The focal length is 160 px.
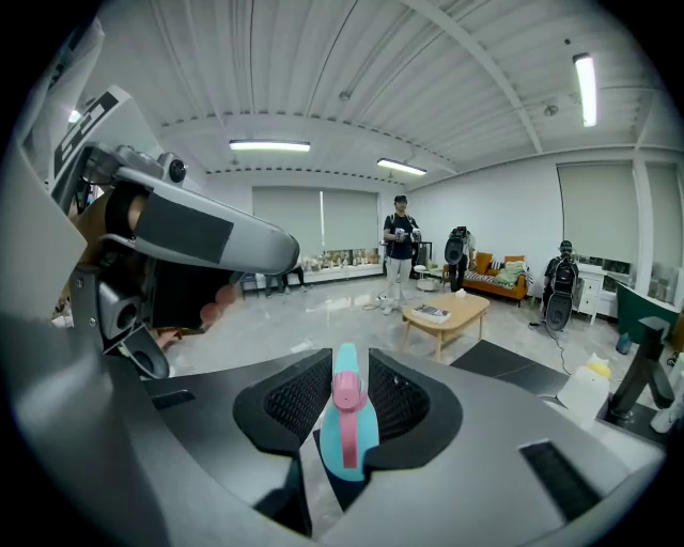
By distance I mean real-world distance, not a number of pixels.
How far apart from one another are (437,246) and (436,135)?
2.827 meters

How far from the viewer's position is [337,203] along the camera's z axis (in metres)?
4.238

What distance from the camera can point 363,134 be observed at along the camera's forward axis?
2059 millimetres

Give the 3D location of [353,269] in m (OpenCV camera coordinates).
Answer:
(0.156, -0.084, 4.691)

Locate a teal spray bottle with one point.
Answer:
(347,430)

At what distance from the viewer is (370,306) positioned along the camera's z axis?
2.629m

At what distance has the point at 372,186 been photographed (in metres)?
4.402

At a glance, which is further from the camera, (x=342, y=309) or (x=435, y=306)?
(x=342, y=309)

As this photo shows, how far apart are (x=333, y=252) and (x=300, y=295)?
66.84 inches

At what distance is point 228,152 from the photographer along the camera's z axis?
85.67 inches

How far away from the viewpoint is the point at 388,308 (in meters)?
2.303

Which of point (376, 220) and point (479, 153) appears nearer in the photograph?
point (479, 153)

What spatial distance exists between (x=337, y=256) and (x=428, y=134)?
356.3 cm

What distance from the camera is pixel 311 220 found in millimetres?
4081

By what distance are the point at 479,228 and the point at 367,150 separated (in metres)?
2.975

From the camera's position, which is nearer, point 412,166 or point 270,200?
point 412,166

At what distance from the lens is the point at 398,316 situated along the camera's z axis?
2.164m

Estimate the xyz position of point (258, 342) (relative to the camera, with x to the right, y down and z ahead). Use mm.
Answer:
(-1049, 816, 1658)
